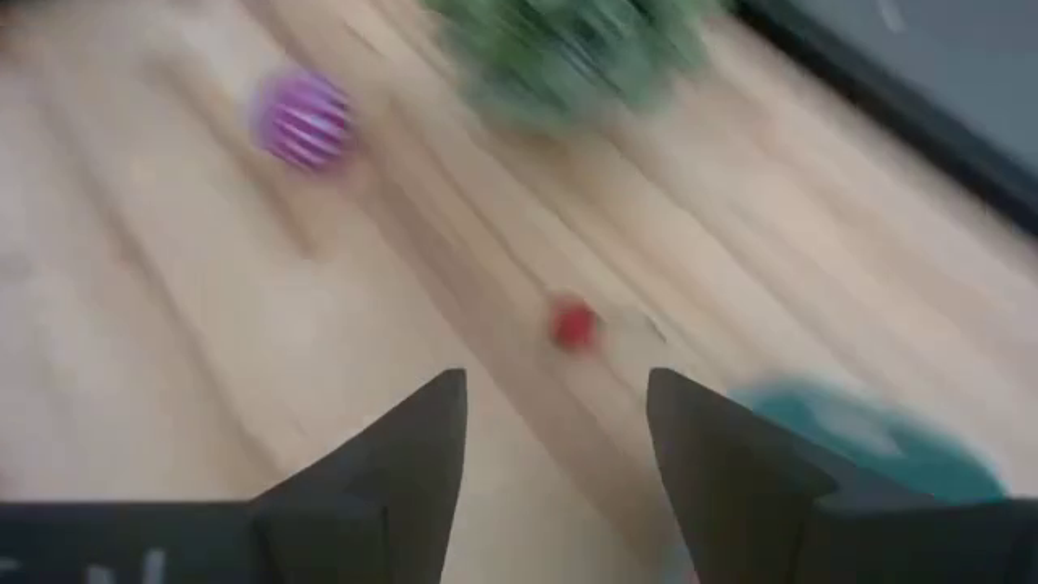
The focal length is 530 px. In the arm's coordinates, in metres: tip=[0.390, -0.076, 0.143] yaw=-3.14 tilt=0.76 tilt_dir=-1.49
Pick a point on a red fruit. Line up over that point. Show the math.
Red fruit: pixel (574, 318)
Going straight down, the gripper lands at: (561, 458)
Error right in the picture ≈ 0.009 m
Error up in the picture ≈ 0.071 m
Picture right, in the arm's axes = (cos(yaw), sin(yaw)) = (cos(-3.14), sin(-3.14)) = (-1.000, -0.002)
Picture up, in the arm's axes = (-sin(yaw), cos(yaw)) = (0.002, -1.000)
Move = error right × picture right + error up × picture up = 0.009 × (-1.000, -0.002) + 0.071 × (0.002, -1.000) = (-0.009, -0.071) m
Target = tip + move = (0.390, -0.076) + (-0.009, -0.071) = (0.381, -0.147) m
Length of the move = √((-0.009)² + (-0.071)²) = 0.072 m
Lined up already (within 0.02 m)? 0.072 ≥ 0.02, so no
